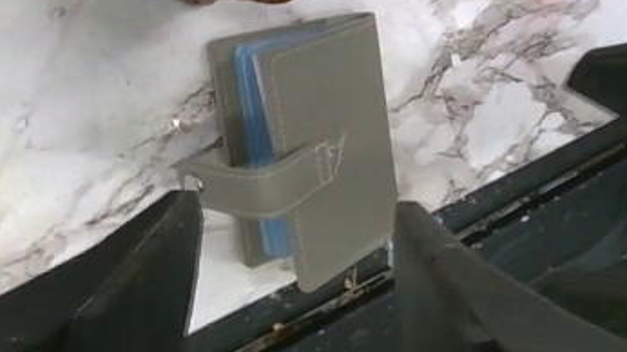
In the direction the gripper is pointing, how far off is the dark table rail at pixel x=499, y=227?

~13.3 centimeters.

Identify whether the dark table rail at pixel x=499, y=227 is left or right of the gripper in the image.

Right.

